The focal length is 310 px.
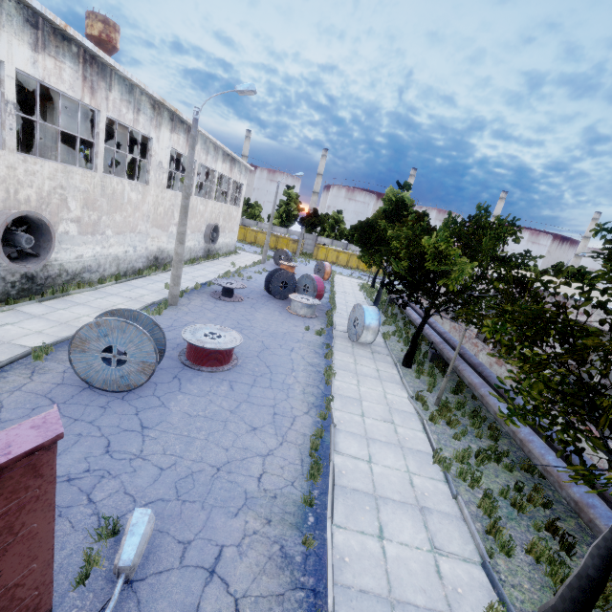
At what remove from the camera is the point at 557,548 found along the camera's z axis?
6609mm

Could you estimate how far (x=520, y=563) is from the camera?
6051 mm

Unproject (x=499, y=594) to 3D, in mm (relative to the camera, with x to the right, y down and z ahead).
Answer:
(3352, 4991, 5297)

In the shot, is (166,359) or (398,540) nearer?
(398,540)

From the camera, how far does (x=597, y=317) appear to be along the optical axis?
10.9 m

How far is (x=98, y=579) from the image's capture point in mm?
4230

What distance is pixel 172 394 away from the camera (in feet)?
28.2

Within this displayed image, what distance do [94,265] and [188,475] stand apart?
13.6 meters

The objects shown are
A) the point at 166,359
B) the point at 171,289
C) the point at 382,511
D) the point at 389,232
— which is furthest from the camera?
the point at 171,289

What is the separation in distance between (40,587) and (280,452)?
4692 millimetres

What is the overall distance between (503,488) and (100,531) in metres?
8.74

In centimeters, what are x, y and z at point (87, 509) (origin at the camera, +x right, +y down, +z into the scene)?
(-368, 343, 516)

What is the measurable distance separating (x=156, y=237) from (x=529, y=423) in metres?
21.7

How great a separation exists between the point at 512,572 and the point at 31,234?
18.0m

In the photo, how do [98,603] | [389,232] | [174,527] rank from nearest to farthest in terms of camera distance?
1. [98,603]
2. [174,527]
3. [389,232]

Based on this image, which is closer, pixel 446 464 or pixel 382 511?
pixel 382 511

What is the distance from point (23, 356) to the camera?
860 centimetres

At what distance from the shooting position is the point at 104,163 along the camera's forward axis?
36625 millimetres

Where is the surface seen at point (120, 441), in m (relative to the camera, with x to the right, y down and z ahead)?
(-4.02, 2.94, 6.66)

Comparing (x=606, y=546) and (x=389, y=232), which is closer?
(x=606, y=546)

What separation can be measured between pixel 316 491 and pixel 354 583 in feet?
5.82

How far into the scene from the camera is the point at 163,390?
28.5 feet

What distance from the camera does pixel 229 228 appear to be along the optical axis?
34.1 meters
